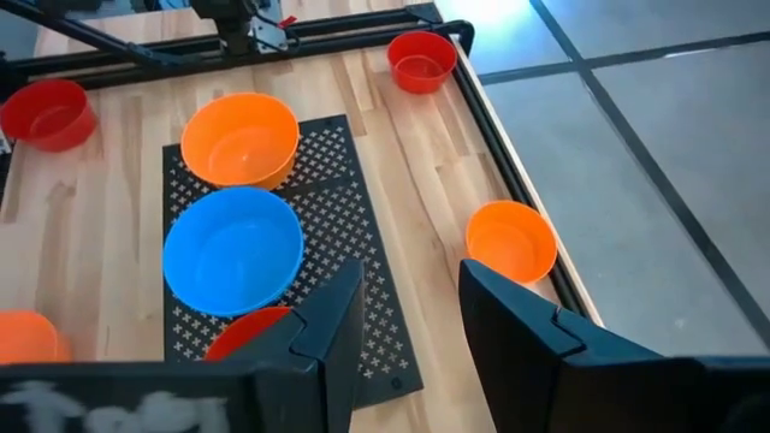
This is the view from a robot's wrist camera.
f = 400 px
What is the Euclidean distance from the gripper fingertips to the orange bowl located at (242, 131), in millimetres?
394 mm
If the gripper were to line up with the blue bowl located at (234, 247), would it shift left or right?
left
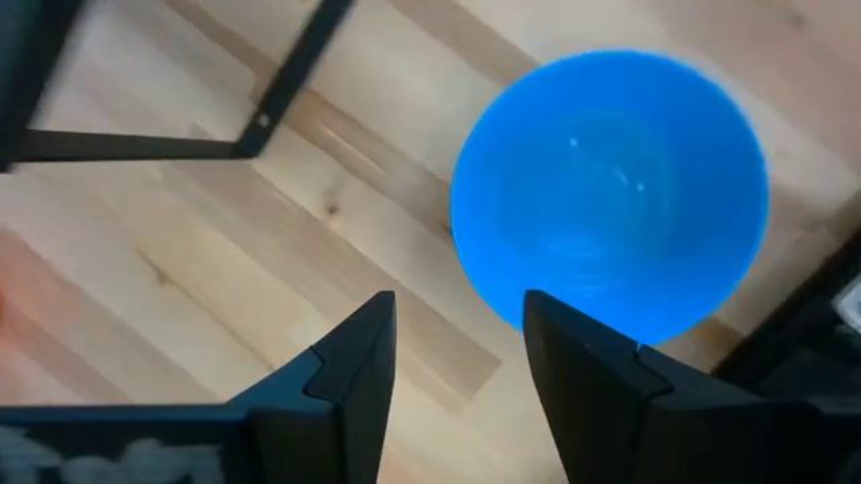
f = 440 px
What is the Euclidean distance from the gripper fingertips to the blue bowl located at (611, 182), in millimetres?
134 mm
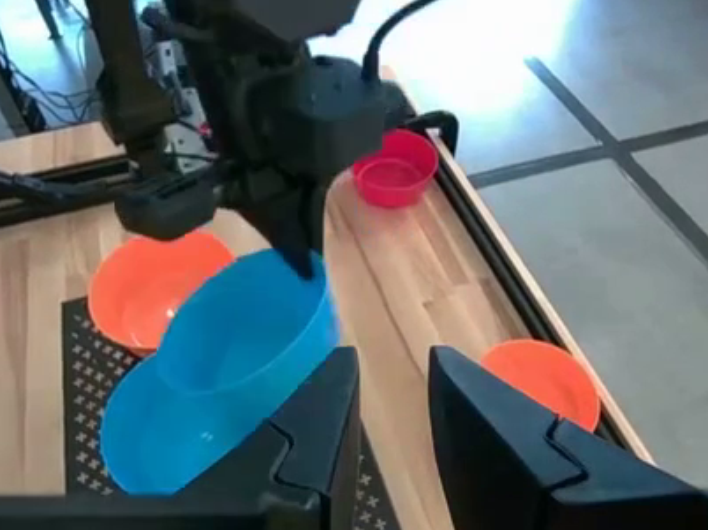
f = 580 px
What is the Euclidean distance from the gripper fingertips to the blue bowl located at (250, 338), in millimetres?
302 mm
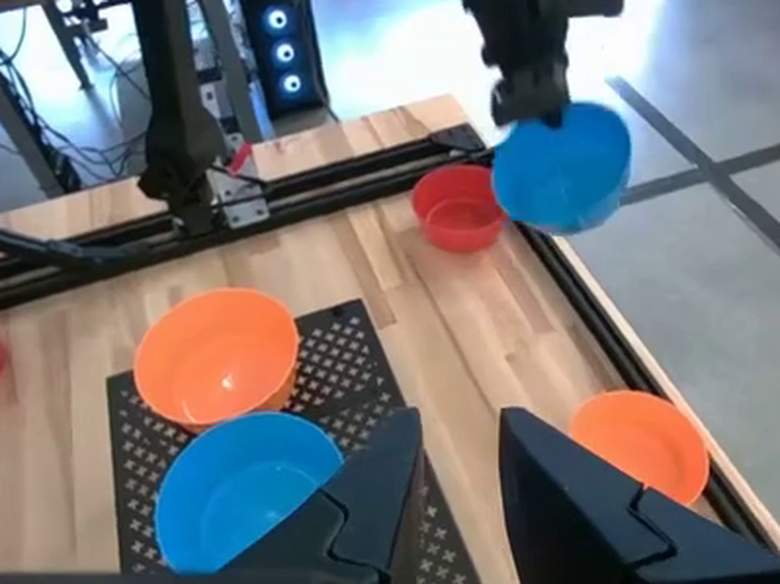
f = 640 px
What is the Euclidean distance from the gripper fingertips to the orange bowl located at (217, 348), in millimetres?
434 mm
